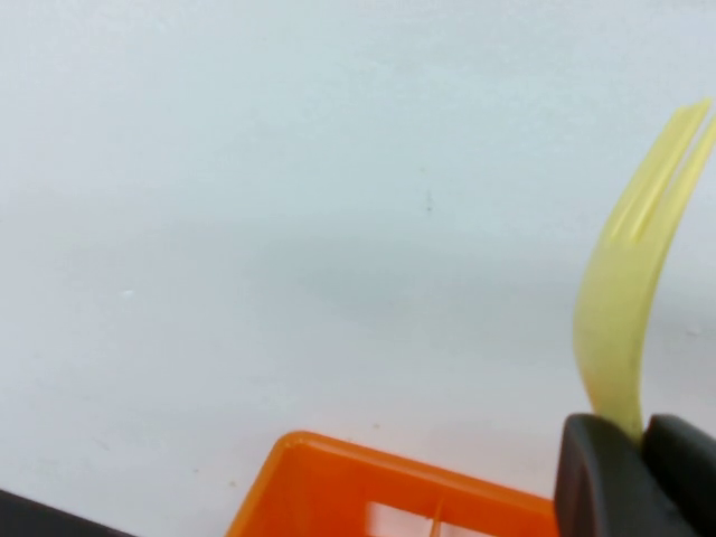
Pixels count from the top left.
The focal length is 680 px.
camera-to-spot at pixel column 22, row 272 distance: 11 inches.
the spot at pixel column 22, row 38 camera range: 8 inches.
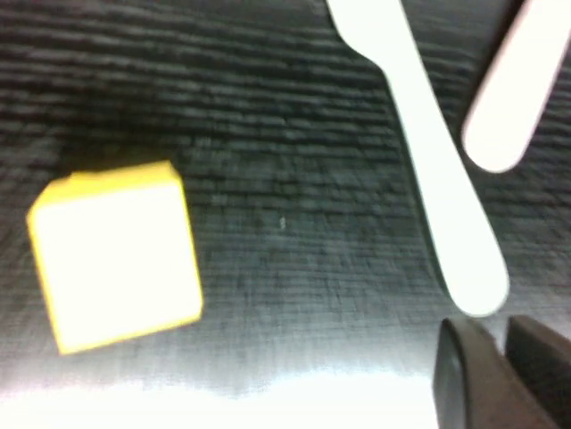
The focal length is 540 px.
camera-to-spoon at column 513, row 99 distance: 8 inches.
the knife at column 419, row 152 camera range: 8 inches.
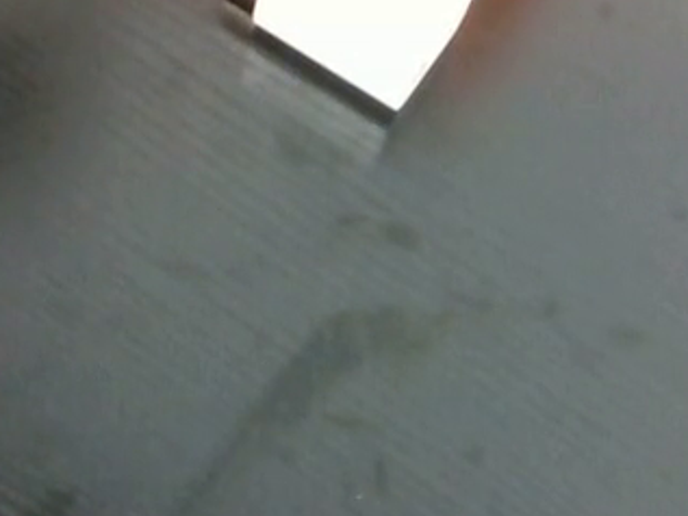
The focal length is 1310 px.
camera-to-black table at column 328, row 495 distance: 13 inches.
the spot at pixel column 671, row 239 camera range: 17 inches.
